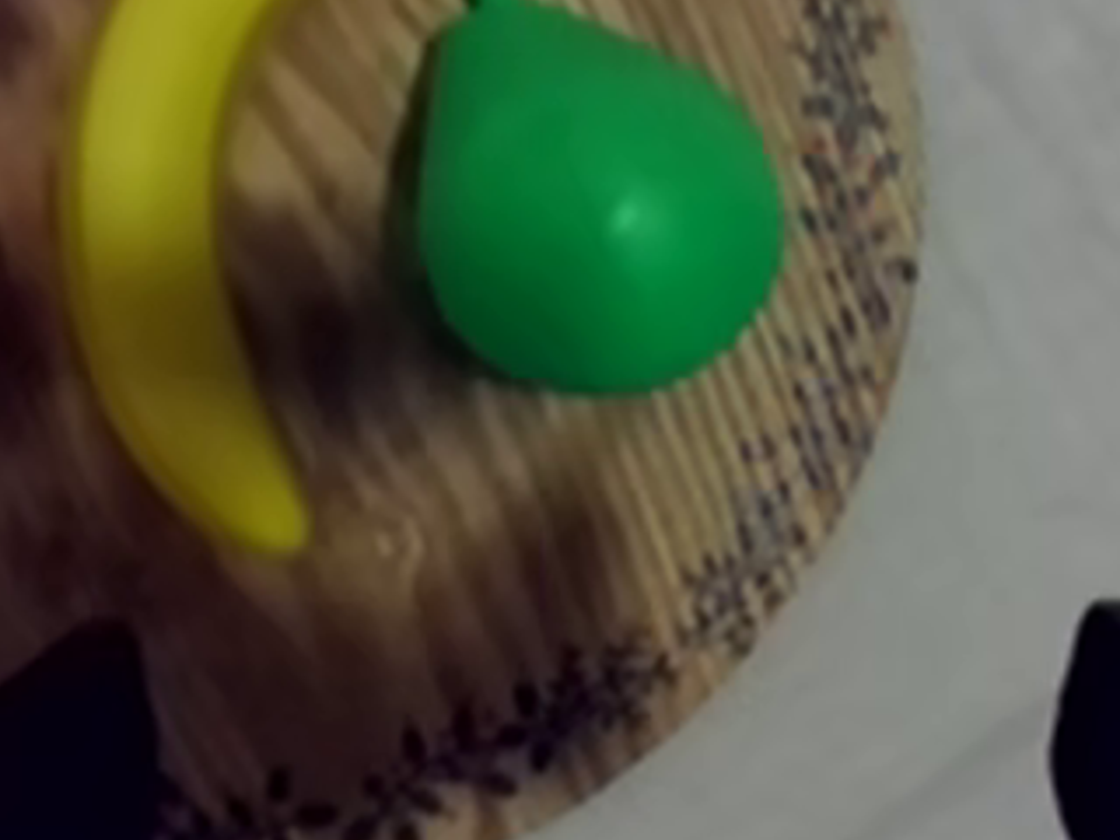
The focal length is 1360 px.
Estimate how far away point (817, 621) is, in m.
0.313
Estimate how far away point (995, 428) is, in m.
0.322
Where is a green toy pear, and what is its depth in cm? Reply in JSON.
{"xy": [593, 215], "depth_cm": 23.8}
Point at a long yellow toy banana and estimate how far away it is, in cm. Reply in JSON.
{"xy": [176, 232], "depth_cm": 24.4}
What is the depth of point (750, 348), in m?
0.298
